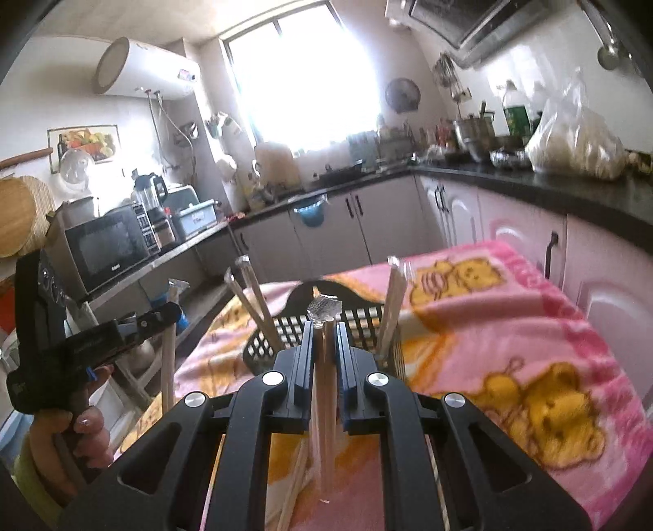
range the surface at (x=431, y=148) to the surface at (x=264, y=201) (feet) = 4.5
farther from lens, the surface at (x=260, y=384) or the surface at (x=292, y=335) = surface at (x=292, y=335)
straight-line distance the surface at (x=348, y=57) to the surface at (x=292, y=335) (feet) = 7.7
